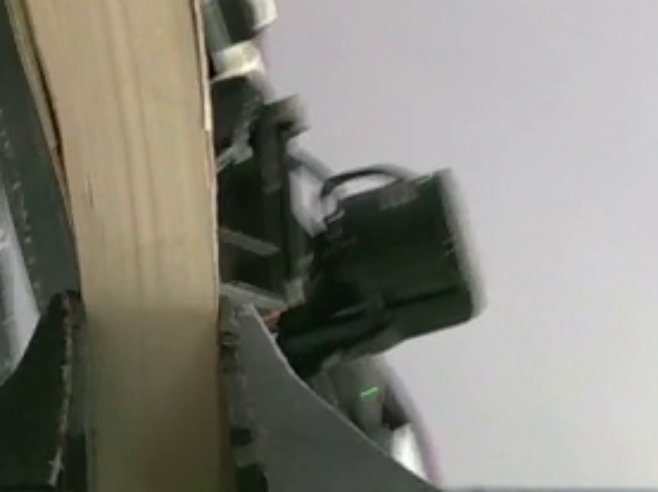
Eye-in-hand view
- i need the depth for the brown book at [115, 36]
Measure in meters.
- 0.124 m
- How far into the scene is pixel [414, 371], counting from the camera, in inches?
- 33.1 in
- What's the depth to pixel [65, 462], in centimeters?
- 7.9 cm
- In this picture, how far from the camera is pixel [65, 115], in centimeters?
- 12.5 cm
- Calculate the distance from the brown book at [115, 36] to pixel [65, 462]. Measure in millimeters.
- 66 mm
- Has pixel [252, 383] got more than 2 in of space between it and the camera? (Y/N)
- Y
